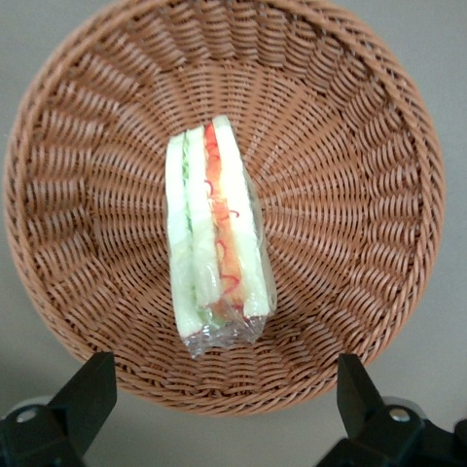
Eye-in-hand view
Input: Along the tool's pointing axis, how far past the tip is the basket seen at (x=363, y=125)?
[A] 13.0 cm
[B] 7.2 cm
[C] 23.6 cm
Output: A
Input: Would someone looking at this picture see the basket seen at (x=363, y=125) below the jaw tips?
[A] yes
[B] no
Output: B
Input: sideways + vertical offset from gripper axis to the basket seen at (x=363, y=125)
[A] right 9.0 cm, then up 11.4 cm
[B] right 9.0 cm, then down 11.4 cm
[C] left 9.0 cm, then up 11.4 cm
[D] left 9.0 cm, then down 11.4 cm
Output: A
